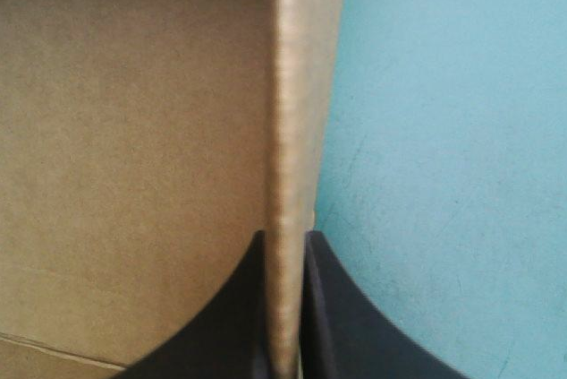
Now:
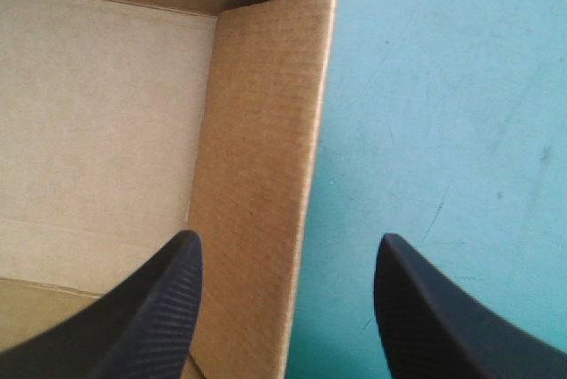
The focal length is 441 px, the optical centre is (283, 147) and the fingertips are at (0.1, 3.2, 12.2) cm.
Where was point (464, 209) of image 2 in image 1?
[529, 367]
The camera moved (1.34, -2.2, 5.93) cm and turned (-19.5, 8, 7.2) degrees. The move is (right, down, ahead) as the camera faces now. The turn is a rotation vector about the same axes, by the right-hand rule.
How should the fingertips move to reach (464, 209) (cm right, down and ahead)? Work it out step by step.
Match in image 1: (529, 367)
Lens distortion: small
Without the rotation = (529, 367) rotated by (19.5, -8, -7.2) degrees = (449, 170)
Parallax in y = 170 - 209 = -39 px
Pixels from centre = 170 - 147 = 23 px
Depth = (focal length * move down - pixels from centre * move ahead) / parallax = (441 * (-2.2) - 23 * 5.93) / (-39) = (-970.2 - 136.39) / (-39) = -1106.59 / (-39) = 28.4 cm
Right of the camera = (x - centre x) * depth / focal length = (464 - 283) * 28.4 / 441 = 11.7 cm
Down from the camera = (y - centre y) * depth / focal length = (209 - 147) * 28.4 / 441 = 4.0 cm
Offset = (right, down, depth) - fingertips = (11.7, 4.0, 28.4) - (0.1, 3.2, 12.2) = (11.6, 0.8, 16.2) cm
Between the fingers? no
